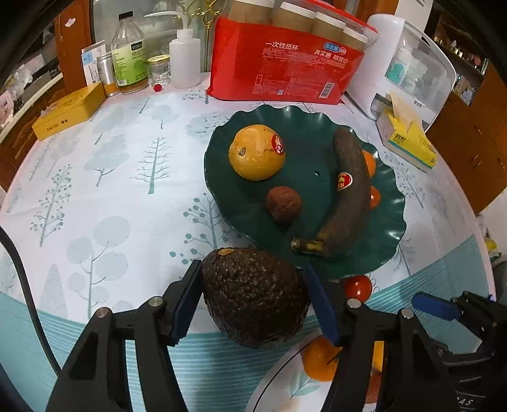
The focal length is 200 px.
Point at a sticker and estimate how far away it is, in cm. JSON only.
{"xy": [277, 144], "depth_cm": 16.5}
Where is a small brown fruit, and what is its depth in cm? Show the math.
Location: (283, 204)
Edge pixels: (273, 187), (294, 220)
Span in the image = √((294 − 273)² + (220 − 187)²) = 39 px
Physical span ≈ 3.3 cm
Distance = focal length × physical span / span in the image = 200 × 3.3 / 39 = 16.9 cm
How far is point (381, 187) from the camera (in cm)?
21.3
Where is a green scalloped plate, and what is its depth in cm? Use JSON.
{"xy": [317, 127], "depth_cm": 25.8}
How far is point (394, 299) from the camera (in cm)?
15.2
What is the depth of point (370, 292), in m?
0.136
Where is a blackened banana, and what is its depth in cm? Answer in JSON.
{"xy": [352, 190], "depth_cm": 15.8}
